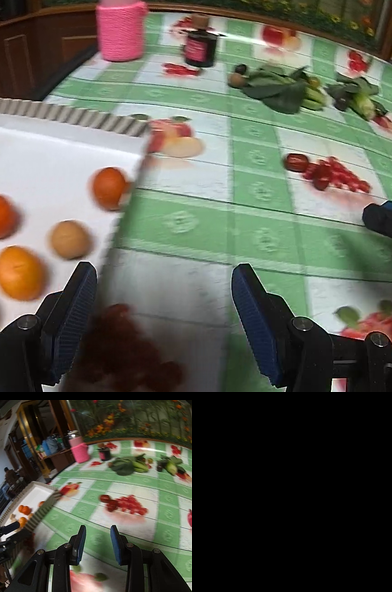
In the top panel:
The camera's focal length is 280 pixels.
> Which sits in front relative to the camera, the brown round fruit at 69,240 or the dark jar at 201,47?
brown round fruit
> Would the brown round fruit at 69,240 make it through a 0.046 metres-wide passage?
Yes
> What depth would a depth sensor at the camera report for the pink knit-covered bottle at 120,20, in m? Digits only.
0.376
